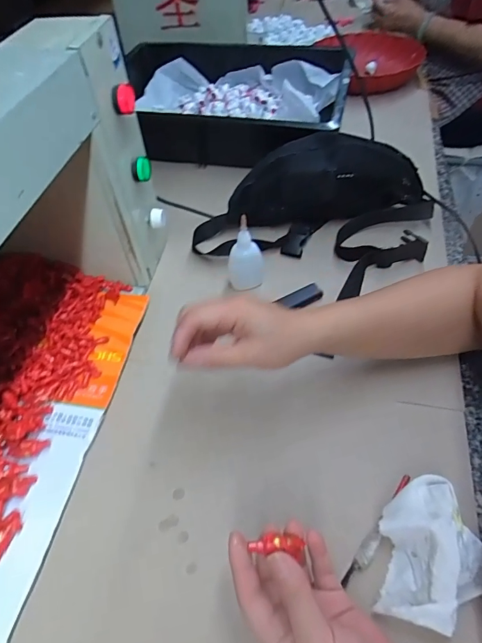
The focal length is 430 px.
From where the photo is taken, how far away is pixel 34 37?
0.42 meters

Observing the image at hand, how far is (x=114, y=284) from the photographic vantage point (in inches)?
22.16

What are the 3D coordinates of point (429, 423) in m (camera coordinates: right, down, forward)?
(0.190, 0.103, 0.432)

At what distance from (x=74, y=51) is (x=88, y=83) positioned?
0.087 feet

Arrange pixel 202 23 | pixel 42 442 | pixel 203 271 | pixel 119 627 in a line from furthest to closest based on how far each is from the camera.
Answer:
pixel 202 23
pixel 203 271
pixel 42 442
pixel 119 627

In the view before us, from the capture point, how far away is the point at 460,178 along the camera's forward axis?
132.3cm

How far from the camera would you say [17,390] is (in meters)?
0.45

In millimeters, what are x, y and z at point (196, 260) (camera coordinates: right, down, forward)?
(-65, -89, 617)

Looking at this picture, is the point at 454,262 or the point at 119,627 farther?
the point at 454,262

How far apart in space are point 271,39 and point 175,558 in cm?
136.4

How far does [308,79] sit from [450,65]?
1.767 ft

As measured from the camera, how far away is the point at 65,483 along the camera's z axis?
1.322 ft

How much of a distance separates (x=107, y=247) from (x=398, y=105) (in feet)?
2.56

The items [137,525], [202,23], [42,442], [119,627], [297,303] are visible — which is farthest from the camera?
[202,23]

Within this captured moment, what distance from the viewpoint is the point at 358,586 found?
344mm

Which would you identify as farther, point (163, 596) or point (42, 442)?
point (42, 442)

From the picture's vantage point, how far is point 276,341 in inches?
14.08

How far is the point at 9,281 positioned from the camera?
1.778ft

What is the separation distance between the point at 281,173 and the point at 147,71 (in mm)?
686

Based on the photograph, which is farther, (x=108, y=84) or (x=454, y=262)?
(x=454, y=262)

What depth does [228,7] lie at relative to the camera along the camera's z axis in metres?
1.14

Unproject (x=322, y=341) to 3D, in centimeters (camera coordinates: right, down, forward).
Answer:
(7.2, 1.8, 38.0)

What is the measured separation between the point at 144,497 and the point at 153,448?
49 mm
